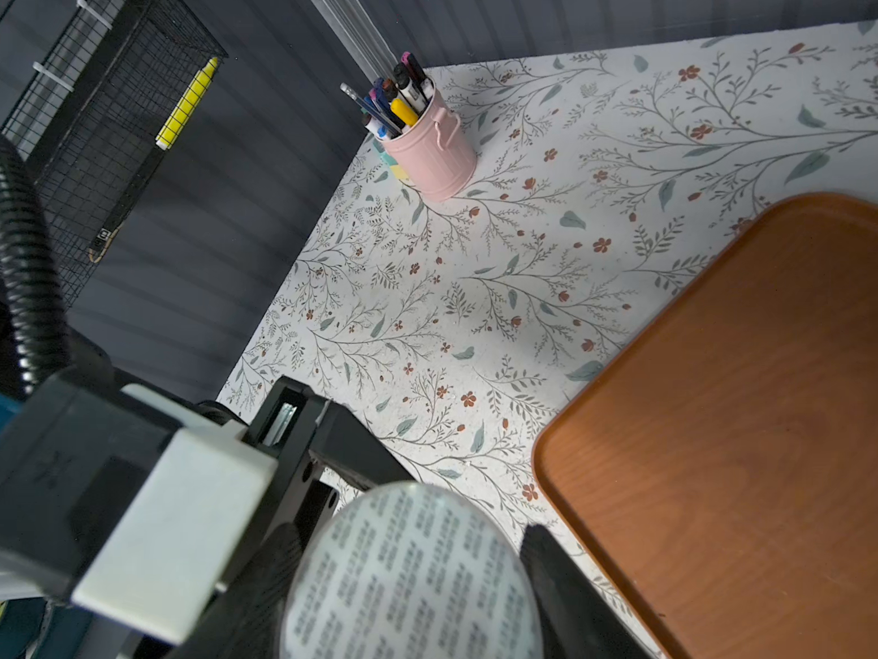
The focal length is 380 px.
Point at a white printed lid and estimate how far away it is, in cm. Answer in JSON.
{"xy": [412, 598], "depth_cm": 7.0}
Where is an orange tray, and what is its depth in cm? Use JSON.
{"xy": [755, 468], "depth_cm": 26.0}
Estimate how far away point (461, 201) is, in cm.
52.1
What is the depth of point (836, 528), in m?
0.231
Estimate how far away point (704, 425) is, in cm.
28.5
